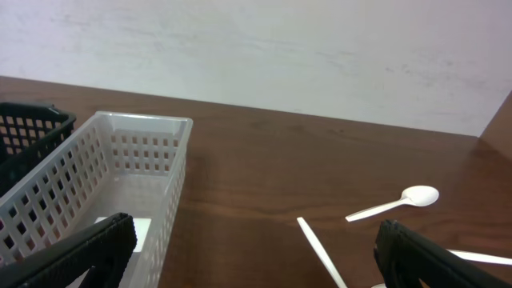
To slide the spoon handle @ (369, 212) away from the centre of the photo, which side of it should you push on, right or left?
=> left
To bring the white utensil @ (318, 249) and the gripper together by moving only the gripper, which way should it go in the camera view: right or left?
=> right
